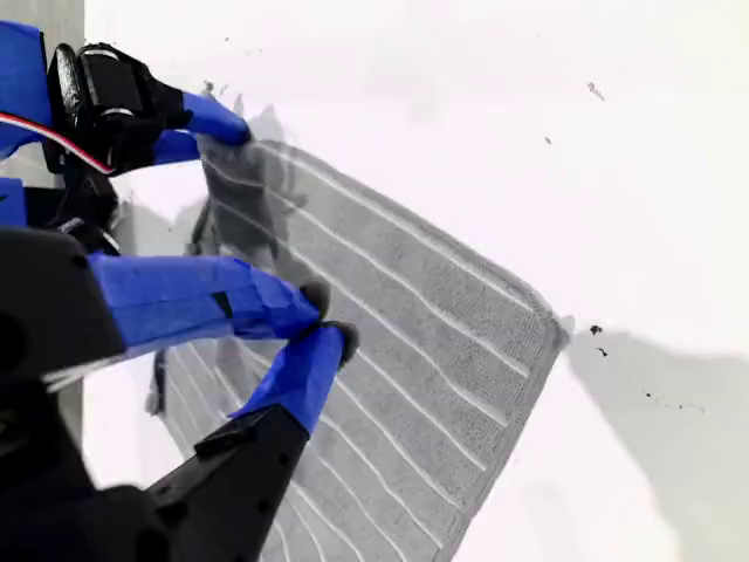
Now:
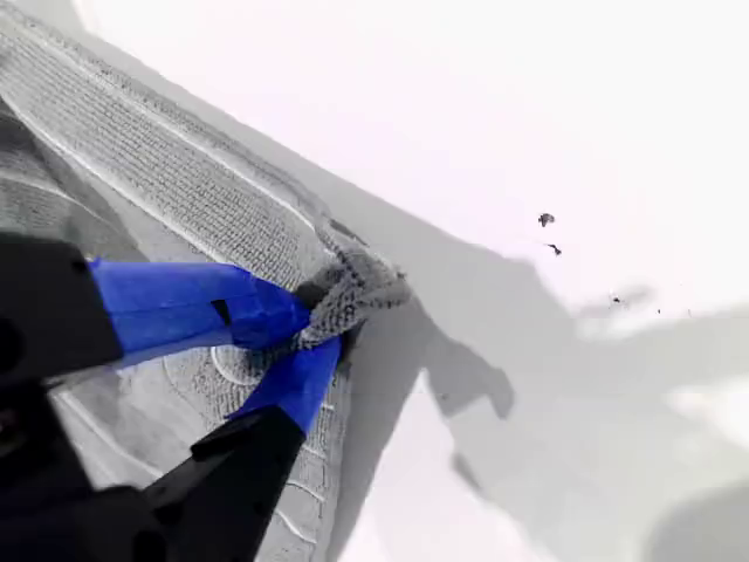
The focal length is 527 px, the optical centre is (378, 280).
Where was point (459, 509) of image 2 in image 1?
out of view
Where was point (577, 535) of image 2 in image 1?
out of view
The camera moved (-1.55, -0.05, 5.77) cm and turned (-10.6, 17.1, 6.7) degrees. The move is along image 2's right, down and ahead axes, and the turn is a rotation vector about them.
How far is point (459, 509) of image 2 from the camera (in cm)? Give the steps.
In image 1: out of view, so can't triangulate
Depth by eye ≈ 17.6 cm
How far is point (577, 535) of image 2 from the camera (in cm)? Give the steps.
In image 1: out of view, so can't triangulate
Depth by eye ≈ 16.0 cm
